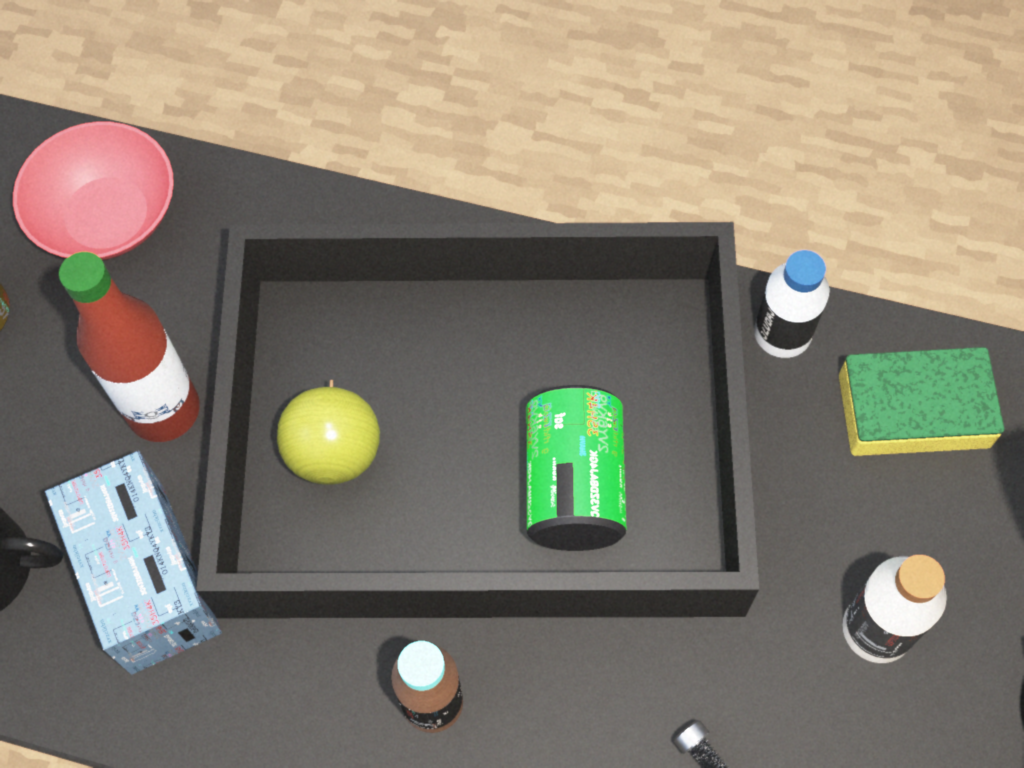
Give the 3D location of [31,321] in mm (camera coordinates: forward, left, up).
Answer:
(1214, 399, 52)

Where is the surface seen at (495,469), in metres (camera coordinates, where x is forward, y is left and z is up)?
(1.151, 0.013, -0.067)

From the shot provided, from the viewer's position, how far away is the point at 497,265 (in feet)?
3.92

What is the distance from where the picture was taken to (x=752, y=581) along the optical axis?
1.04m

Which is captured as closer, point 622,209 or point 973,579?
point 973,579

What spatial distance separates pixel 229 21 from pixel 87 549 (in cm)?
123.6

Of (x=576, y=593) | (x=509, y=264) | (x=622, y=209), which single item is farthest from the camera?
(x=622, y=209)

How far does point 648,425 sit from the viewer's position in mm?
1165

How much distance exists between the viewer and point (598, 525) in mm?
1063

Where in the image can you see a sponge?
(920,401)

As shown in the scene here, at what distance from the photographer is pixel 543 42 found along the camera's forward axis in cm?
208.0

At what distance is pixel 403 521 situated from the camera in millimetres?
1135

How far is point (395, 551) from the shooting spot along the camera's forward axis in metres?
1.12

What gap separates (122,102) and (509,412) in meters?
1.11

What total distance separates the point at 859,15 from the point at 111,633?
4.906 ft

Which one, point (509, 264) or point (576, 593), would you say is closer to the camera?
point (576, 593)

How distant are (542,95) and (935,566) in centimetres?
121.2

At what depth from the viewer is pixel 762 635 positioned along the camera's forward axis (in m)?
1.10
